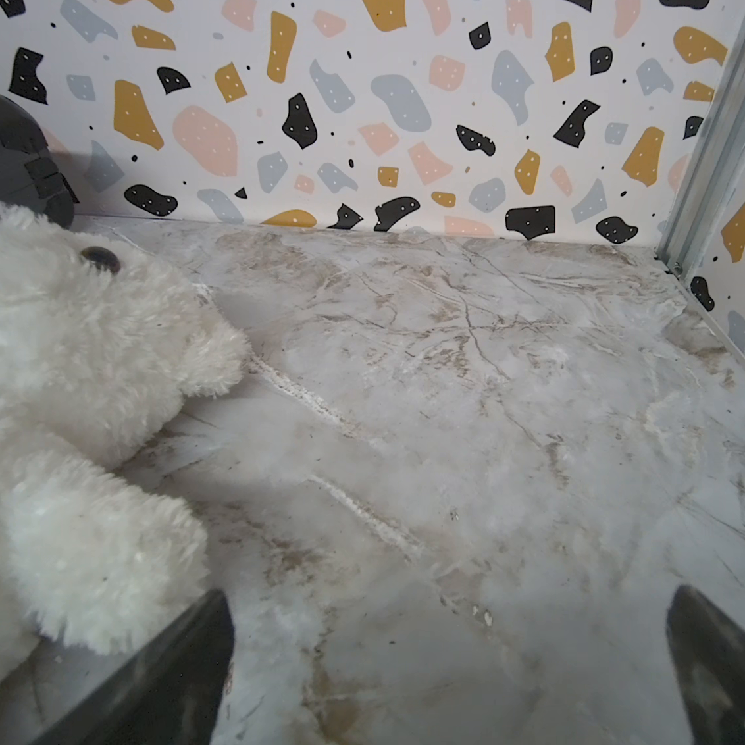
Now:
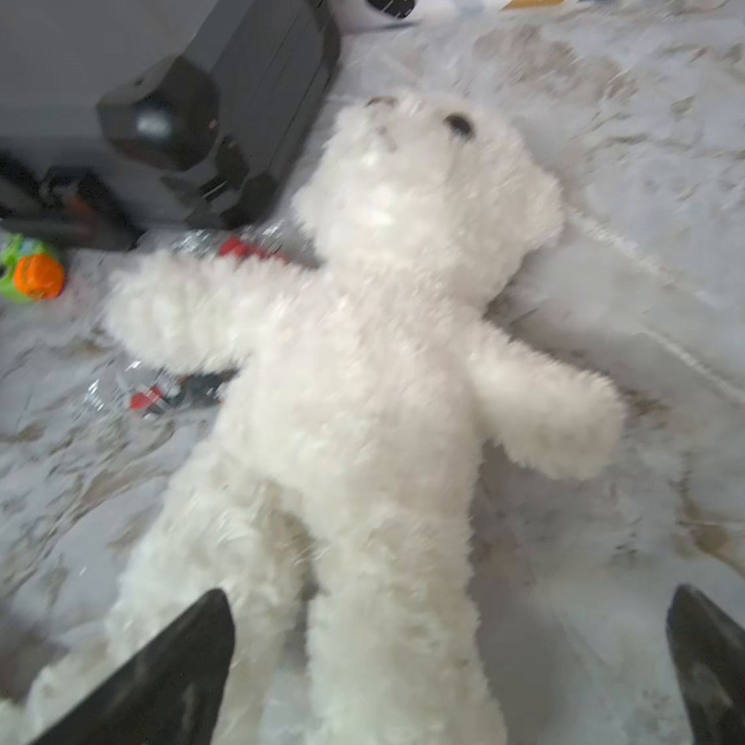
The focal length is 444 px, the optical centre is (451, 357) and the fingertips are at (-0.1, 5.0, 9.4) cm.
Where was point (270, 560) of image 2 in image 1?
out of view
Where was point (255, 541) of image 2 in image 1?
out of view
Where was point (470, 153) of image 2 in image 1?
[103, 281]
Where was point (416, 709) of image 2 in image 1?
out of view
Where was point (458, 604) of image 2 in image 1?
out of view
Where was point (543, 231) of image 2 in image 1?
[205, 373]
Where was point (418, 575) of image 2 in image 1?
out of view
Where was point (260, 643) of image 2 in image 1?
out of view
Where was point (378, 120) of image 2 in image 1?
out of view
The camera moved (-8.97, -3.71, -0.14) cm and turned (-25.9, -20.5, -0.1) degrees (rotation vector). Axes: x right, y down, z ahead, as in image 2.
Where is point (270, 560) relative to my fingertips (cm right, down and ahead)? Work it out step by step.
In image 1: out of view, so can't triangulate
Estimated depth: about 15.5 cm
Right of the camera: about -6.3 cm
Down from the camera: about 6.6 cm
From the fingertips = (right, down, depth) - fingertips = (-6.3, 6.6, 15.5) - (-0.1, 5.0, 9.4) = (-6.2, 1.6, 6.1) cm
Would the fingertips close on that exact spot? no
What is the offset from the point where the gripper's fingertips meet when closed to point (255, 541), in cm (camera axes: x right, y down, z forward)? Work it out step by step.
In image 1: out of view, so can't triangulate
Estimated depth: about 15.4 cm
Right of the camera: about -6.8 cm
Down from the camera: about 6.0 cm
From the fingertips = (right, down, depth) - fingertips = (-6.8, 6.0, 15.4) - (-0.1, 5.0, 9.4) = (-6.7, 1.0, 6.0) cm
Would the fingertips close on that exact spot? no
